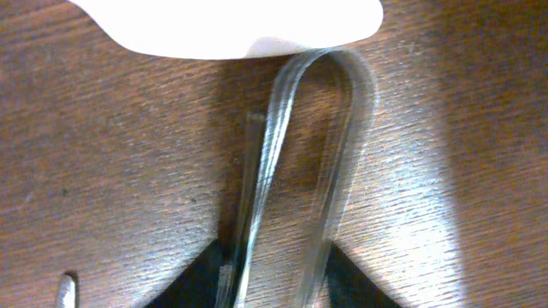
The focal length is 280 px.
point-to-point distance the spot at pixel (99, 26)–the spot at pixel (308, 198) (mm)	82
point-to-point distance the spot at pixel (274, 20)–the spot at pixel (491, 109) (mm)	73
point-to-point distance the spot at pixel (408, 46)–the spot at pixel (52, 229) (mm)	132
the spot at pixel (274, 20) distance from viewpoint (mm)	80
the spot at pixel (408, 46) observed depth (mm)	82
